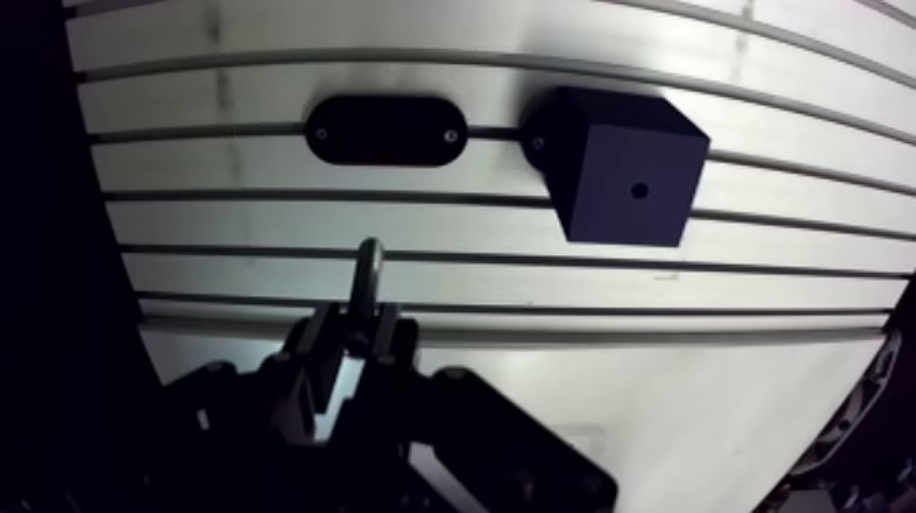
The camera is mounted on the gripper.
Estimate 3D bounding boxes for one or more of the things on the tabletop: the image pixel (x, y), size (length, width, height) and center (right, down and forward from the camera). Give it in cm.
1. black box with hole: [616, 168], [9.5, 7.7, 7.0], [9.0, -6.0, 30.8] cm
2. black oval plate: [342, 130], [10.2, 3.9, 2.2], [-4.5, -8.0, 32.0] cm

